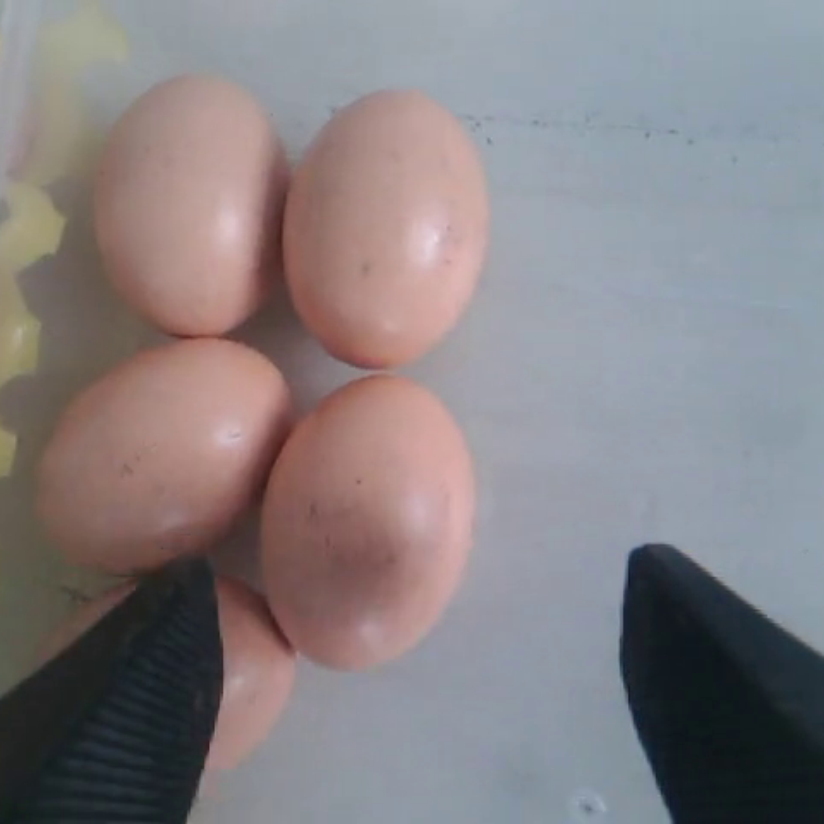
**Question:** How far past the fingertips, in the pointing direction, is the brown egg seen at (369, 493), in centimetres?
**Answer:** 3.8

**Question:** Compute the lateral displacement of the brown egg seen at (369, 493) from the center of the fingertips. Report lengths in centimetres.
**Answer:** left by 0.8

